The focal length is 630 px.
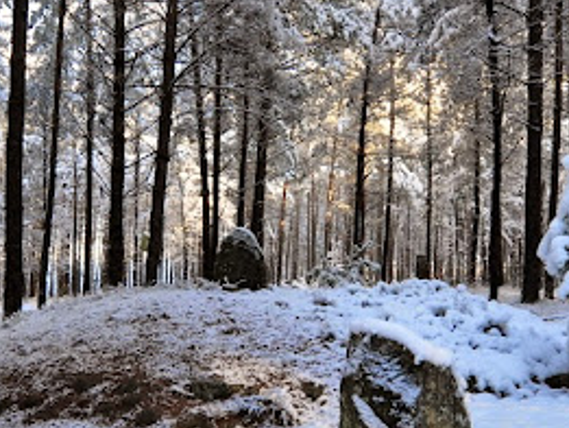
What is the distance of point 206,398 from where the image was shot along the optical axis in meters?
6.73

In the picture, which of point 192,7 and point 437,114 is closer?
point 192,7

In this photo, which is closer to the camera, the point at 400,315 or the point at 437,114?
the point at 400,315

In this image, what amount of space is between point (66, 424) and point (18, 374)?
5.65 ft

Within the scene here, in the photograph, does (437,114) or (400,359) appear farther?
(437,114)

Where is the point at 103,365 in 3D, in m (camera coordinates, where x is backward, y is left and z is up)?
(-7.54, 2.24, -1.89)

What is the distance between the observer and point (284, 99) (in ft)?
54.5

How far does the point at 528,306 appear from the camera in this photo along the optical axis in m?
12.8

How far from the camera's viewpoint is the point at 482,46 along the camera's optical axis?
14.2 meters

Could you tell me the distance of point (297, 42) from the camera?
49.7ft

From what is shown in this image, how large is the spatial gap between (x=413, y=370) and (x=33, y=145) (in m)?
26.0

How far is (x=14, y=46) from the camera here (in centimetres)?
1107

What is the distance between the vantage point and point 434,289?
34.6ft

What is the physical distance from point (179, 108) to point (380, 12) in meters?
7.05

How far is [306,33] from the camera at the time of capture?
695 inches

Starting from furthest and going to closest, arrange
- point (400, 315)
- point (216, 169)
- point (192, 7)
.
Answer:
point (216, 169) → point (192, 7) → point (400, 315)

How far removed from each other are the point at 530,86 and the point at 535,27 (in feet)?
3.79

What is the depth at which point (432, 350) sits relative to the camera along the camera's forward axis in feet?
15.0

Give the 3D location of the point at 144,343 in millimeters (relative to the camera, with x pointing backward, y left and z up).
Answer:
(-8034, 1831, -1714)

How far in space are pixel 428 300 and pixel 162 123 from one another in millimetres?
6675

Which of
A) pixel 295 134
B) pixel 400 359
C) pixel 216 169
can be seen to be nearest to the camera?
pixel 400 359

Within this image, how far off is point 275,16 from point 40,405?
33.8 ft

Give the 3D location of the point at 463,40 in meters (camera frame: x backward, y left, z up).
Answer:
(-15.38, -4.17, 3.98)
